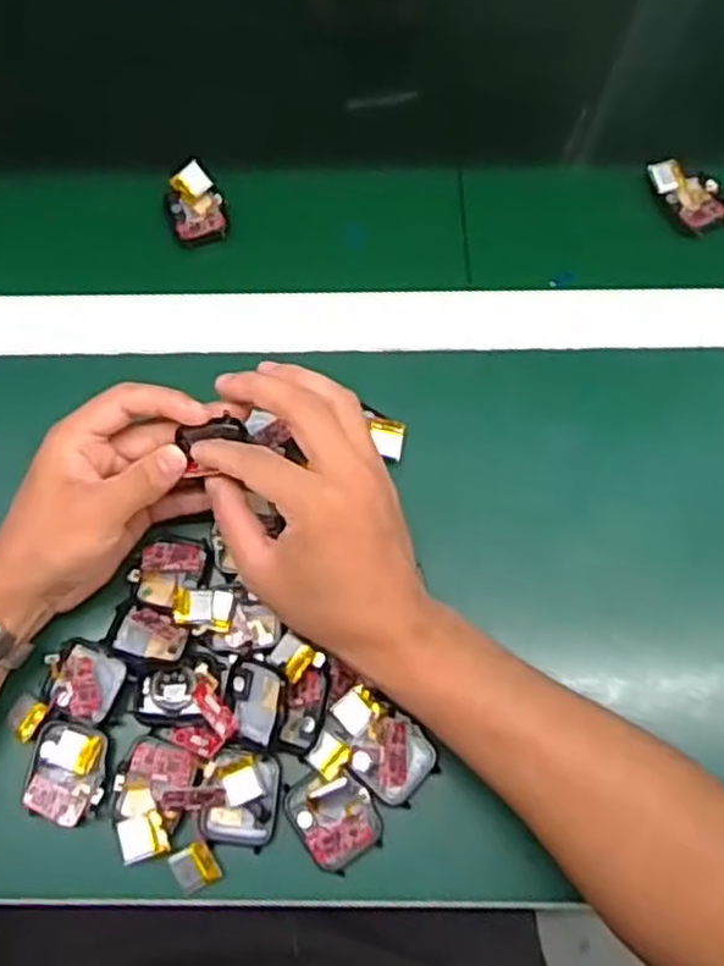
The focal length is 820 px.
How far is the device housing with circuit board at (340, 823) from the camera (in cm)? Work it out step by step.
Edges: (309, 775), (359, 857)
Physical size: about 4.7 cm
Apparent size = sqrt((359 - 309)^2 + (857 - 775)^2) = 96 px
Depth = focal length * physical size / apparent size = 820 * 4.7 / 96 = 40.1 cm
